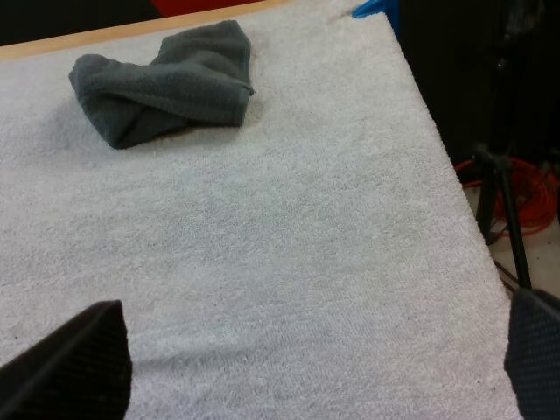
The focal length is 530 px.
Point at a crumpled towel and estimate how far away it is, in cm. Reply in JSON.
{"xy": [161, 84], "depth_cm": 48.8}
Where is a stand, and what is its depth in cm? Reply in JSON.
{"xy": [513, 223], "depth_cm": 103.3}
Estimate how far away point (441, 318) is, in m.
0.353
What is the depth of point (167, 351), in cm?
36.4
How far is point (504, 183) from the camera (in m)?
1.003
